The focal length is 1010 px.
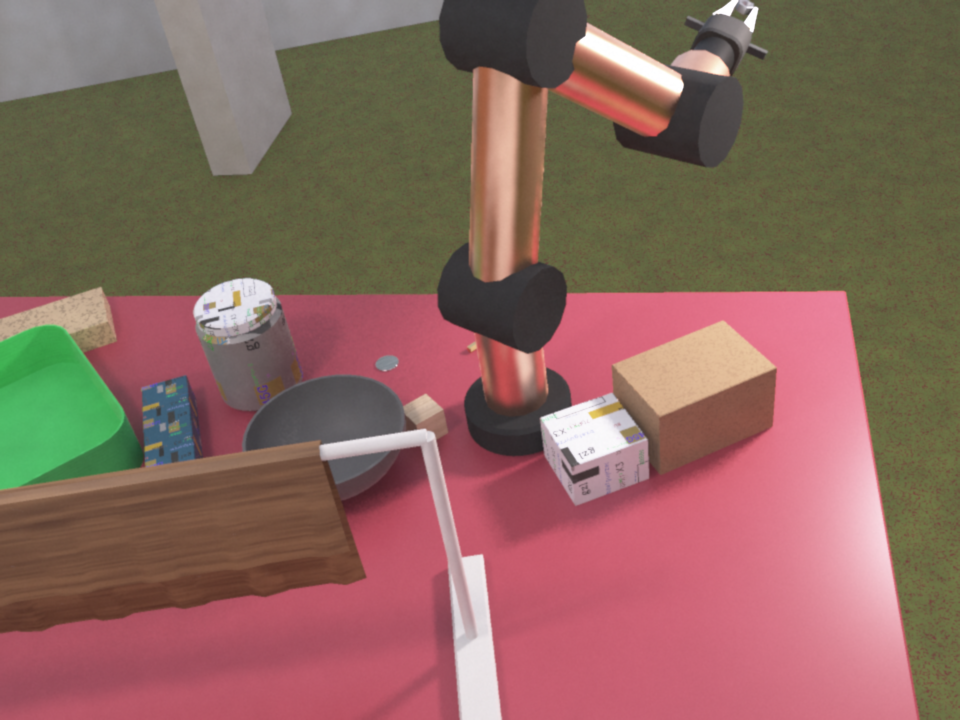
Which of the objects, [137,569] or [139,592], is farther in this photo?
[139,592]

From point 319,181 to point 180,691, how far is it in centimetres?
238.6

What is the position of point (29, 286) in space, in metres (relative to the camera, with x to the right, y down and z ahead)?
(-1.245, -0.203, 2.792)

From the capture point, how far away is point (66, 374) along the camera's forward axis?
114.9 centimetres

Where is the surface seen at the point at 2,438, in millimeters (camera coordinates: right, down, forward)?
(-508, 84, 1075)

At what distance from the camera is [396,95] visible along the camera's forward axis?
344.0cm

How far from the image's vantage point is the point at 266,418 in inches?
38.60

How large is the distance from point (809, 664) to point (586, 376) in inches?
14.84

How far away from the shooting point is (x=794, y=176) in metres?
2.709

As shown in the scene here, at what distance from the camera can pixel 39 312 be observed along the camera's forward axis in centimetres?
120.5

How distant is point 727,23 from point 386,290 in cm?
164.2

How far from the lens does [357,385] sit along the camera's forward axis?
998mm

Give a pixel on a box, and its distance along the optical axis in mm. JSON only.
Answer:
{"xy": [696, 394], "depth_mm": 884}

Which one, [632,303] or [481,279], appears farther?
[632,303]

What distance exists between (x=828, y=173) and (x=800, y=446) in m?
1.976

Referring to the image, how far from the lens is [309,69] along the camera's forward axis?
12.189ft

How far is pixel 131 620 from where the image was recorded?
0.866 m
